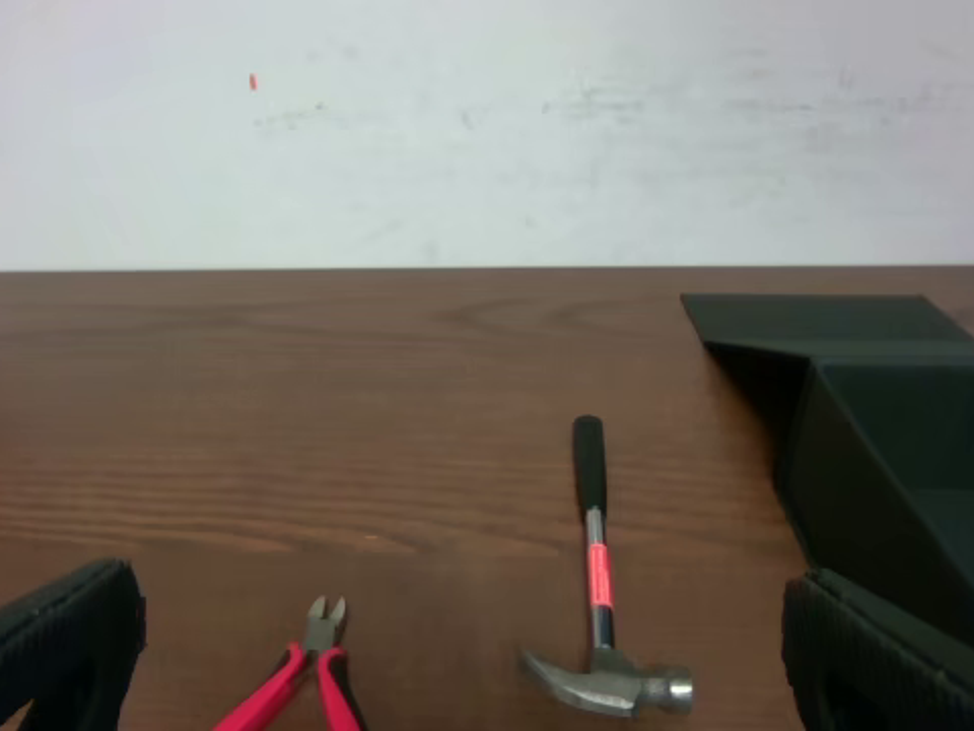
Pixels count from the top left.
Question: left or right of the gripper, the pliers? Answer in a sentence.
Answer: Horizontally, the pliers are offset from the gripper to the left.

Question: in gripper frame, up/down to the pliers? Round it. Answer in a sentence.
Answer: In the eye-in-hand camera, the up/down gap between the gripper's aim and the pliers is 15 cm down.

Question: How much more must the gripper move forward for its fingers to be level with the pliers? Round it. Answer in a sentence.
Answer: Depth-wise, along the approach, the pliers lie in front of the fingers by 11 cm.

